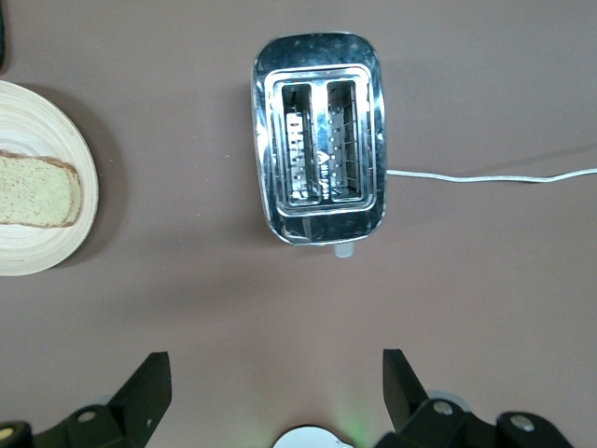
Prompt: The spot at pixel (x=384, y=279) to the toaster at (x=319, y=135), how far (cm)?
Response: Straight line: 33.0 cm.

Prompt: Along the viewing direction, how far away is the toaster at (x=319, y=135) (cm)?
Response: Looks like 42.9 cm.

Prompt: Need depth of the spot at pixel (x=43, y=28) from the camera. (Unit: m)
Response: The depth is 0.551 m.

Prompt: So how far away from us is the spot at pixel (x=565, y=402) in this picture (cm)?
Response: Maybe 71.9 cm.

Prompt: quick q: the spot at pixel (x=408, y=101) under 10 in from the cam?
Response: Nope

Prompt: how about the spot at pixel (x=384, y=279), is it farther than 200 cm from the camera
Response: Nope

